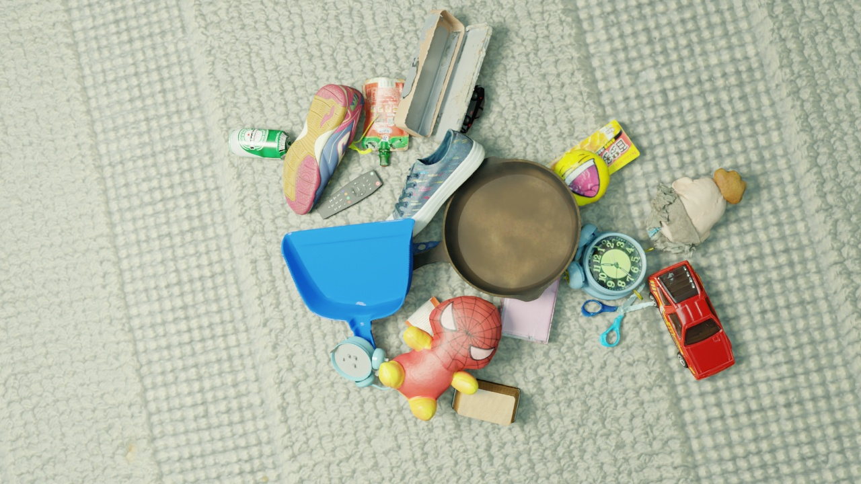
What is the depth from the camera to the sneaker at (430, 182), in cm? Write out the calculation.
Edge pixels: (465, 135), (389, 220)
Actual size across the view ≈ 19.3 cm
Size in pixels = √((465 − 389)² + (220 − 135)²) = 114 px
Focal length ≈ 620 px
Depth = focal length × actual size / size in pixels = 620 × 19.3 / 114 = 105.0 cm
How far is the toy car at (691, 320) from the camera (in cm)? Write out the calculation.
Edge pixels: (665, 267), (715, 373)
Actual size across the view ≈ 19.3 cm
Size in pixels = √((715 − 665)² + (373 − 267)²) = 117 px
Depth = focal length × actual size / size in pixels = 620 × 19.3 / 117 = 102.3 cm
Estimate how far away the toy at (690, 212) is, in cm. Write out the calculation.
Edge pixels: (726, 169), (655, 249)
Actual size across the view ≈ 17.4 cm
Size in pixels = √((726 − 655)² + (249 − 169)²) = 107 px
Depth = focal length × actual size / size in pixels = 620 × 17.4 / 107 = 100.8 cm
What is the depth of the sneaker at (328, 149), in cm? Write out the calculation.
Edge pixels: (352, 87), (290, 208)
Actual size across the view ≈ 23.8 cm
Size in pixels = √((352 − 290)² + (208 − 87)²) = 136 px
Depth = focal length × actual size / size in pixels = 620 × 23.8 / 136 = 108.5 cm
